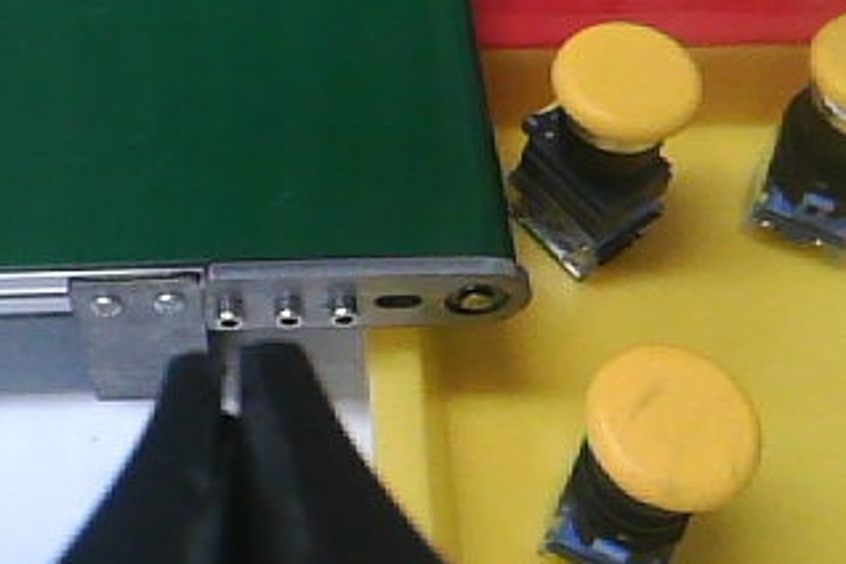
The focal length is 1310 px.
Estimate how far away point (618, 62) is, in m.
0.34
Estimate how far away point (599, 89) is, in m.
0.34
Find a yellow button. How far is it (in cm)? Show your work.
Location: (671, 424)
Opposite edges: (616, 483), (725, 374)
Apparent size = √((725 - 616)² + (483 - 374)²) = 154 px
Physical size ≈ 3.5 cm
Depth = focal length · physical size / apparent size = 1310 · 3.5 / 154 = 29.8 cm
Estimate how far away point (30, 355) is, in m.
0.38
